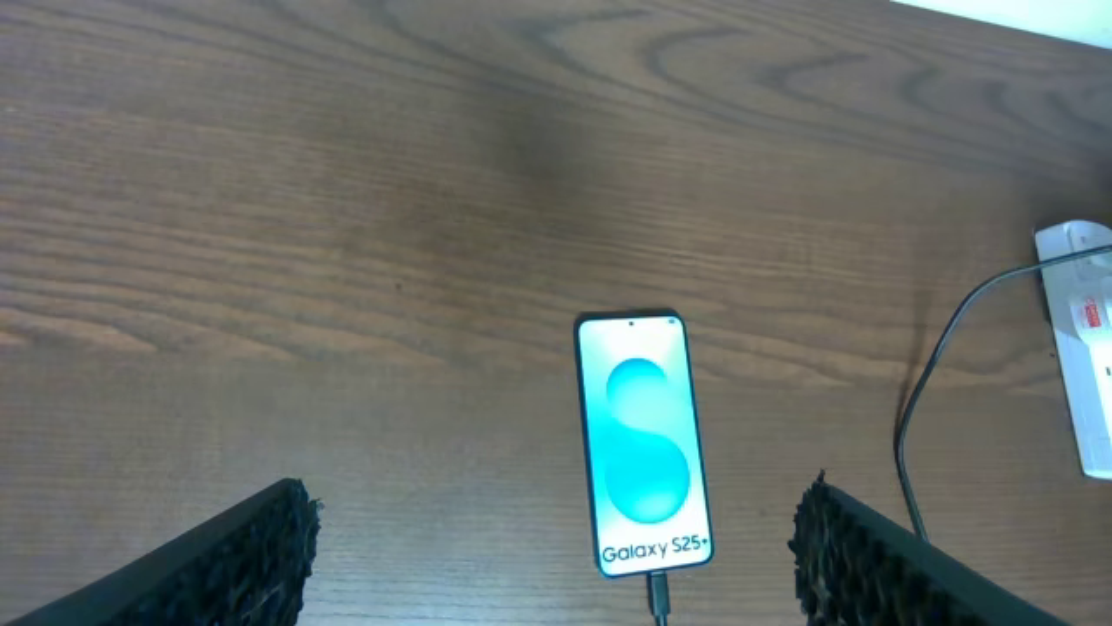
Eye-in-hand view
- In the robot's view, is the phone located at (643,449) wider than 20 centimetres? Answer yes or no.
- no
- In the photo, does the phone located at (643,449) lie right or left of the white adaptor located at (1079,279)?
- left
- If the white adaptor located at (1079,279) is your reference, is the phone located at (643,449) up or down in this image?
- down
